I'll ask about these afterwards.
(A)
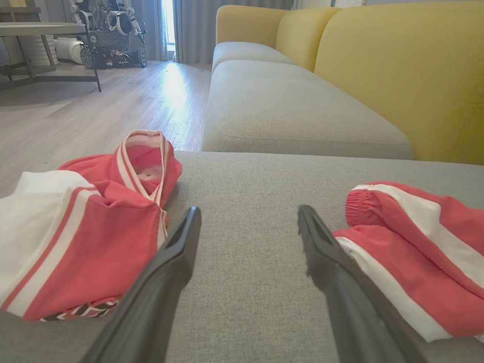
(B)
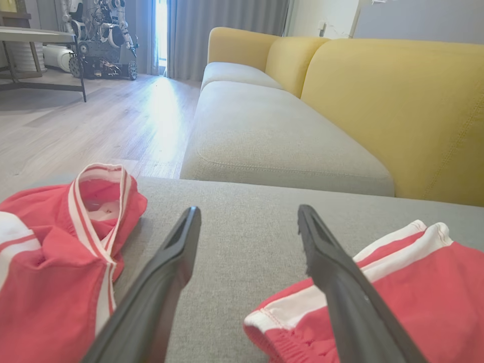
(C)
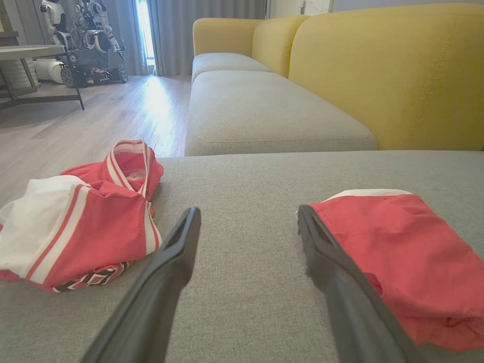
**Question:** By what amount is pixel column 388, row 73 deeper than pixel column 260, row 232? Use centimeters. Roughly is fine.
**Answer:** 43

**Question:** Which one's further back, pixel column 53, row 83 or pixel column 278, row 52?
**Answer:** pixel column 53, row 83

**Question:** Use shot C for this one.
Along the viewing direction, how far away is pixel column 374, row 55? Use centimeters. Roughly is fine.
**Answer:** 79

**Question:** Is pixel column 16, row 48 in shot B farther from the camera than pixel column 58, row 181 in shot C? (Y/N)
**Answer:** Y

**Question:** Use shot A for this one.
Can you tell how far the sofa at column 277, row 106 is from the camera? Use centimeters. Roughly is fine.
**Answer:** 70

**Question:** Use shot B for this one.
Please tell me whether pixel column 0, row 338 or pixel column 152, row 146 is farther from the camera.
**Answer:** pixel column 152, row 146

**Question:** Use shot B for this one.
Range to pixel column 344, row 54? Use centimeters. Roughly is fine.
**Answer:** 110

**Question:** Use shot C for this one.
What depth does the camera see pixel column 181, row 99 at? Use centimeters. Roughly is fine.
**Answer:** 241

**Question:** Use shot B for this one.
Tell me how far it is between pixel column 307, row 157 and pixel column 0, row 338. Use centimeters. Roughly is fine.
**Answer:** 59

